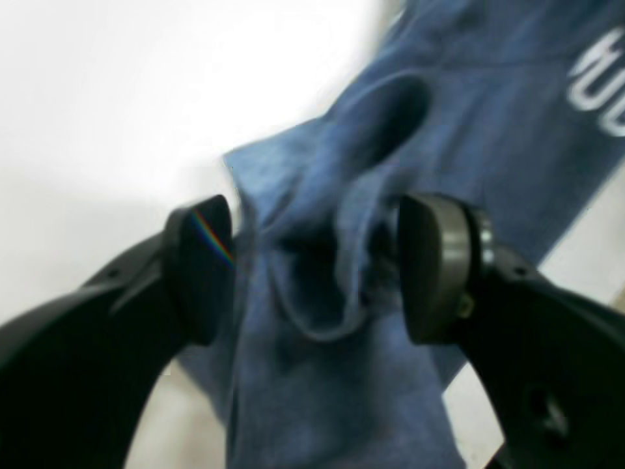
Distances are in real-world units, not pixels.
The estimated distance from the point at (180, 120) to the point at (471, 88) is 16.8 cm.
The point at (269, 77) lies at roughly 21.0 cm from the camera.
The camera sees the point at (180, 120) at a depth of 22.0 cm.
Between the point at (470, 36) and the point at (520, 288), the one that comes first in depth is the point at (520, 288).
With the point at (471, 88) set to zero depth, the point at (178, 90) sits at 3.6 cm.
The image puts the point at (190, 403) at a depth of 23.4 cm.
Going straight from the point at (520, 288) to the point at (190, 403) covers 22.8 cm.
